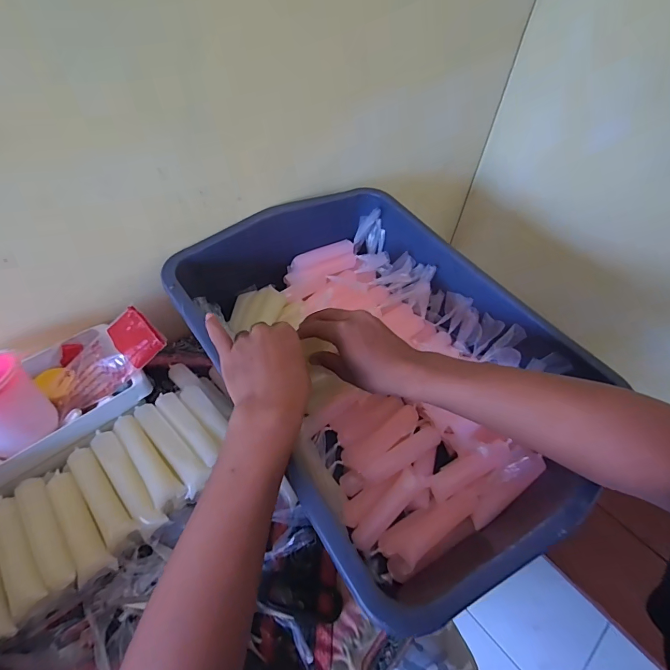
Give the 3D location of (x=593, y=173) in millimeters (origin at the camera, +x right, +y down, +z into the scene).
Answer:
(538, -337, 813)

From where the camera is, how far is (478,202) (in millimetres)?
1182

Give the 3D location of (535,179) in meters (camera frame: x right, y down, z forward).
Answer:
(0.503, -0.390, 0.980)

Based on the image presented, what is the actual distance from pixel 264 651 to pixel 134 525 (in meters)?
0.175

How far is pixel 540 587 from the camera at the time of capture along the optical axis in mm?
908

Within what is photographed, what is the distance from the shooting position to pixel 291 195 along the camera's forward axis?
63.2cm

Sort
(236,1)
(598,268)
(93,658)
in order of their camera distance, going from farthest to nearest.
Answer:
1. (598,268)
2. (236,1)
3. (93,658)

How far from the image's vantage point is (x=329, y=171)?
0.640 meters

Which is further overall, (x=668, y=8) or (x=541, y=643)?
(x=541, y=643)

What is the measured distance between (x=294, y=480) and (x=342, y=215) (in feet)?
1.410

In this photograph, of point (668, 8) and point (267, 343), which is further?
point (668, 8)

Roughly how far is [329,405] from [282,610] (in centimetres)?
22.6

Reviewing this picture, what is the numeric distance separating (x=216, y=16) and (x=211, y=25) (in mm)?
13

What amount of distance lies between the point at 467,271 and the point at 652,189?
0.433m

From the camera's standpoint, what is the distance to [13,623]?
13.26 inches

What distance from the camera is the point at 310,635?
0.382 meters

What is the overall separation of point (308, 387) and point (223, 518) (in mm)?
133

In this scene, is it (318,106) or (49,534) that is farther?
(318,106)

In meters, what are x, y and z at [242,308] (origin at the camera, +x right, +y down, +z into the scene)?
(-0.135, -0.038, 0.566)

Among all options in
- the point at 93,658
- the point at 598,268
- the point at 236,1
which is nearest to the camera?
the point at 93,658

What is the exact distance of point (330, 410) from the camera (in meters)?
0.514

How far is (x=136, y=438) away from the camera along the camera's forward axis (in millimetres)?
436

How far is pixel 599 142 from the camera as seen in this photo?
0.776 metres
